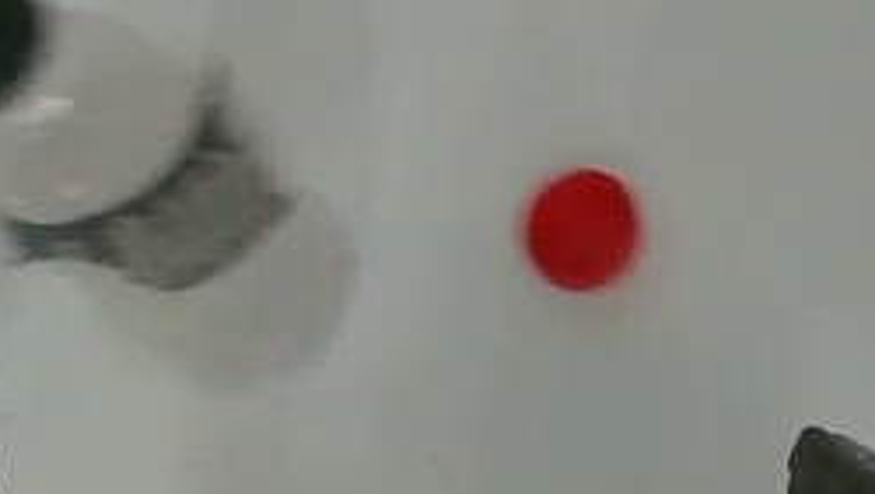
Does the loose red cap at (586, 225) measure more than 1.6 cm in width? Yes or no?
Yes

Camera stays still; the loose red cap at (586, 225) moves. Right or left to be horizontally centred?
Left

